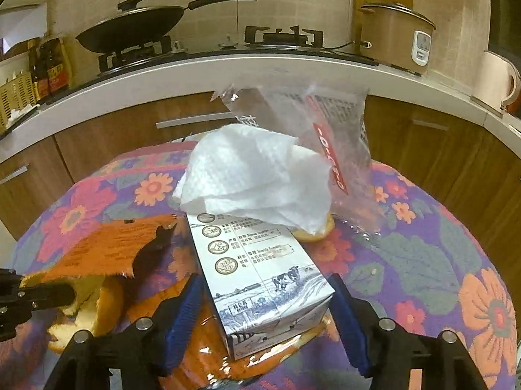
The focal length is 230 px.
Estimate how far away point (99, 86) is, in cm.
24.0
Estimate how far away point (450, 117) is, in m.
0.396
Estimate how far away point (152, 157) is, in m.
0.289
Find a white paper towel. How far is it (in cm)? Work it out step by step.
Location: (244, 171)
Edges: (249, 216), (263, 129)
Apparent size = √((263 - 249)² + (216 - 129)²) = 88 px
Physical size ≈ 4.8 cm
Depth = focal length · physical size / apparent size = 230 · 4.8 / 88 = 12.5 cm
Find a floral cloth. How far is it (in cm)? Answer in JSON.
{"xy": [424, 274], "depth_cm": 15.7}
